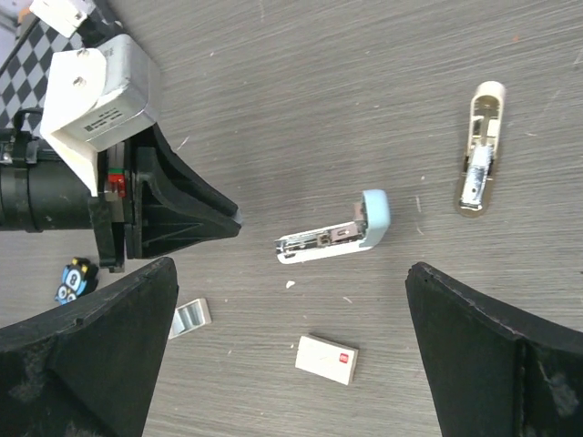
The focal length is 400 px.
From the camera's point of view, is the spot at (x=524, y=342) or the black-and-blue gadget at (x=74, y=278) farther away? The black-and-blue gadget at (x=74, y=278).
Say how far the tan rounded block at (x=480, y=150) is from the stapler at (x=332, y=240). Use m. Round it. Around 0.15m.
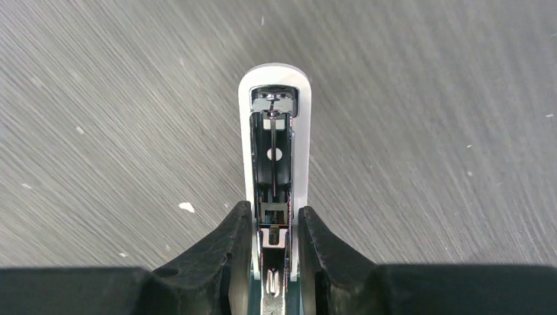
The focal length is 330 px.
From the camera's point of view, is the stapler at (x=274, y=147) or the spot at (x=444, y=38) farther away? The spot at (x=444, y=38).
Say how far the spot at (x=143, y=119) is from the stapler at (x=274, y=147). Use m. Round it. Around 0.11m.
